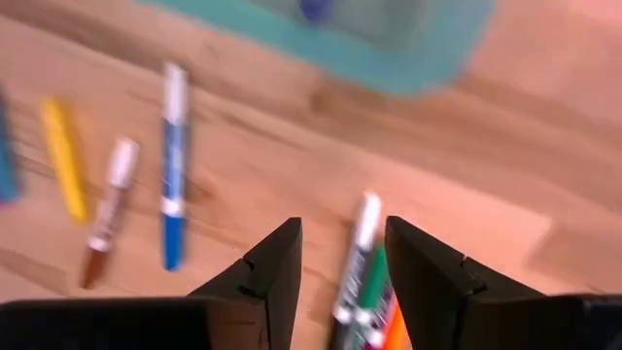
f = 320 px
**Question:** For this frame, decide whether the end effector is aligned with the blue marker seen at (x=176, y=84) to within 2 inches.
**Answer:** No.

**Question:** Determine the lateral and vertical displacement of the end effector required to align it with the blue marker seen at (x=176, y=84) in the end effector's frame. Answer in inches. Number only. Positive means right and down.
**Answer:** (-3.3, -1.7)

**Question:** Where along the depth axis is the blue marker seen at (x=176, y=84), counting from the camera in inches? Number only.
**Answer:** 6.5

